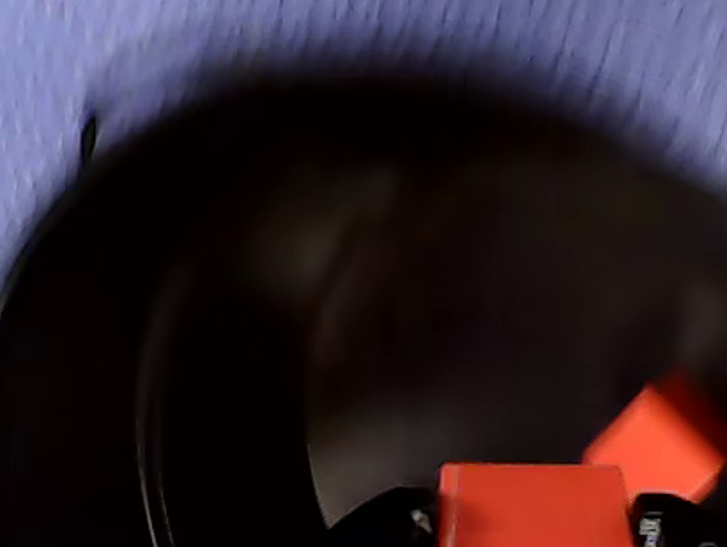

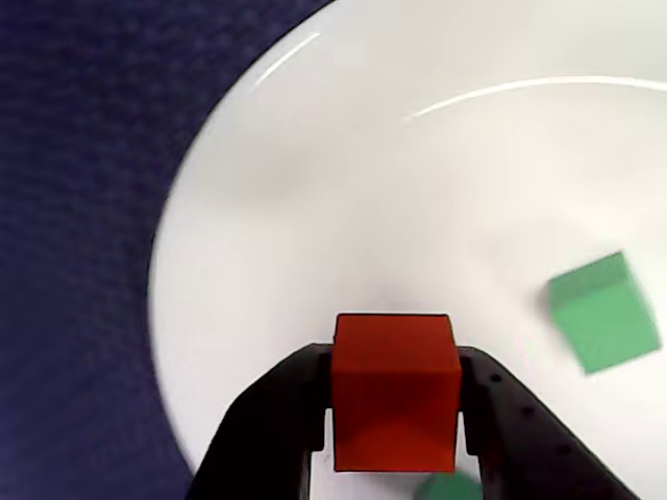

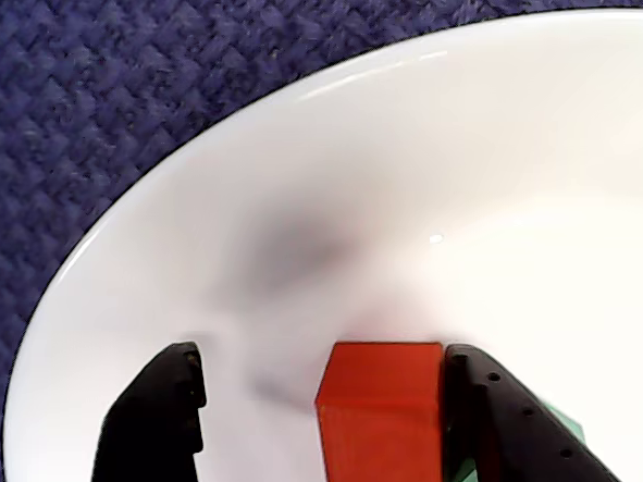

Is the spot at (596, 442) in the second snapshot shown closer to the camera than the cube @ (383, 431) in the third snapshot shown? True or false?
False.
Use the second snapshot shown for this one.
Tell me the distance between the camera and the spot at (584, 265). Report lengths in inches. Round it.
6 inches.
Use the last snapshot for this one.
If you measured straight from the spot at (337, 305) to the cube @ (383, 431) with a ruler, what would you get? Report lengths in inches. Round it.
1 inch.
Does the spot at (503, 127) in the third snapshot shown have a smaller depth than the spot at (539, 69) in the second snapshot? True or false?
True.
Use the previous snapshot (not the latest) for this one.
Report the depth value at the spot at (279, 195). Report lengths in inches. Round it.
6 inches.
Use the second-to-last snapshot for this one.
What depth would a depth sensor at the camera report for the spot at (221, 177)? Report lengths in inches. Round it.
6 inches.
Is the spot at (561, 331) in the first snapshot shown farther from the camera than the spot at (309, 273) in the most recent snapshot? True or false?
True.
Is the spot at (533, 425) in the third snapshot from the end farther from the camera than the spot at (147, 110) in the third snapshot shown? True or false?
True.
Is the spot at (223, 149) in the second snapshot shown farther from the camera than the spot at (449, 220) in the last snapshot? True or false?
True.
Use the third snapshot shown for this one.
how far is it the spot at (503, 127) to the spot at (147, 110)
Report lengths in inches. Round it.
3 inches.
